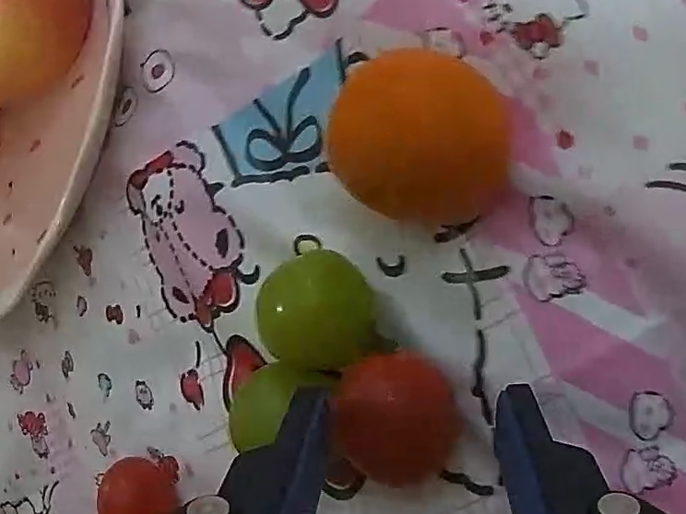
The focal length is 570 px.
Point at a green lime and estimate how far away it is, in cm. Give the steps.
Pixel: (314, 305)
Opposite edges: (315, 249), (315, 369)
Span in the image = 369 − 249 = 120 px
Physical span ≈ 3.1 cm
Distance = focal length × physical span ÷ span in the image = 570 × 3.1 ÷ 120 = 14.7 cm
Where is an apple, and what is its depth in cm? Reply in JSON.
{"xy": [7, 9], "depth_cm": 15.4}
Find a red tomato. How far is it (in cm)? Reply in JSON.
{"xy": [136, 496], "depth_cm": 16.2}
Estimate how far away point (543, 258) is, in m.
0.14
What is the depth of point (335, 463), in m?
0.15
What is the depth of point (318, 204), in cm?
16.3
